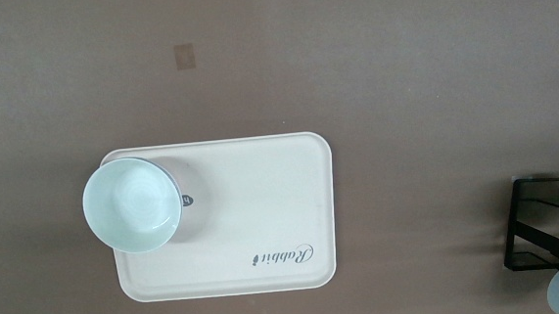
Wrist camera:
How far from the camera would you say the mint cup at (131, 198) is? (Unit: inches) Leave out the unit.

19.5

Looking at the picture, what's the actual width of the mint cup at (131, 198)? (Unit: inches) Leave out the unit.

4.6

